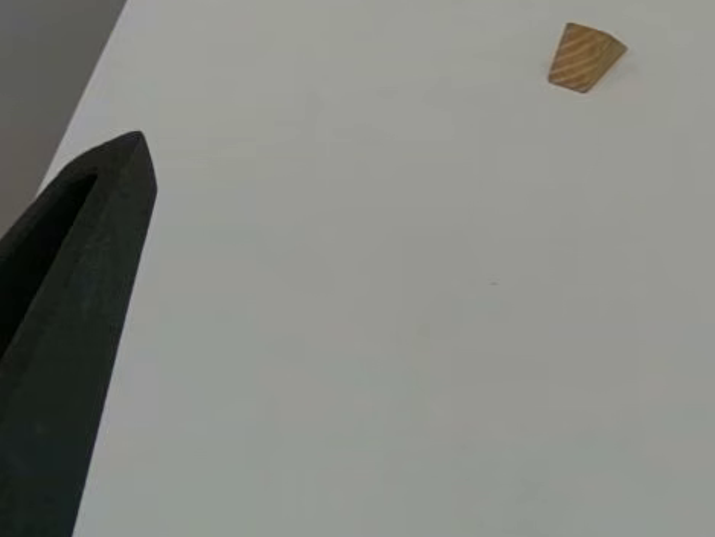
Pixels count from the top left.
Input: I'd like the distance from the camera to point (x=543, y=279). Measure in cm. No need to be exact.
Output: ~42 cm
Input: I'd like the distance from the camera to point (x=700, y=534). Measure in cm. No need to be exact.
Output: ~33 cm
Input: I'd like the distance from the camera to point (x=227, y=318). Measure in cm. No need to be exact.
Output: ~44 cm
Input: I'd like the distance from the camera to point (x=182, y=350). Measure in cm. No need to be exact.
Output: ~43 cm
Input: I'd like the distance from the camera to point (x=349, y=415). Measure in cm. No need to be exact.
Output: ~39 cm
